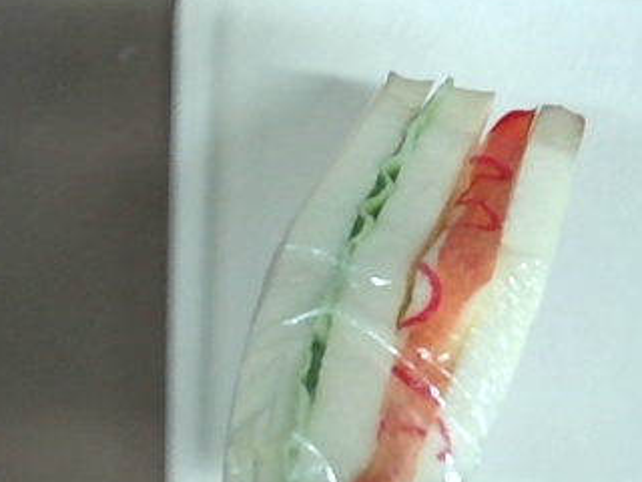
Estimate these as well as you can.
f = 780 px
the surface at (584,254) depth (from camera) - 27.0 centimetres
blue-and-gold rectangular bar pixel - No blue-and-gold rectangular bar in this image
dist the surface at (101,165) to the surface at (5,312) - 6.6 centimetres
